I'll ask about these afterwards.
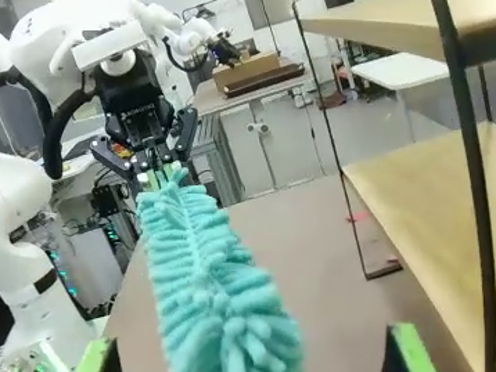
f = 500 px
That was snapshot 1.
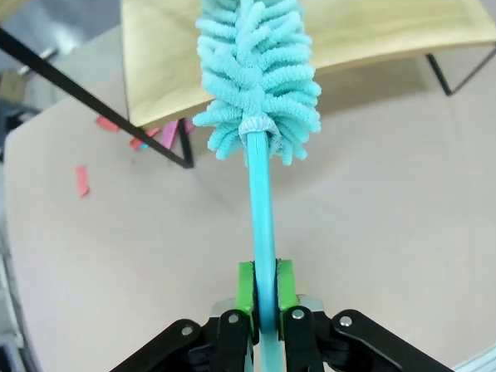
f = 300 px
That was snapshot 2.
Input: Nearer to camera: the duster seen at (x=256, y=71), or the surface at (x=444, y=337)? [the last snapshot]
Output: The duster seen at (x=256, y=71) is nearer the lens.
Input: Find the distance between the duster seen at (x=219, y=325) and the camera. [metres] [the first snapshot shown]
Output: 0.224 m from the camera.
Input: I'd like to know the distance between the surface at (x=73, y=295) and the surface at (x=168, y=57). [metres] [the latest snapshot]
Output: Approximately 0.389 m.
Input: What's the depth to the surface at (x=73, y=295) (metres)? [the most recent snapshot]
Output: Estimated at 0.406 m.
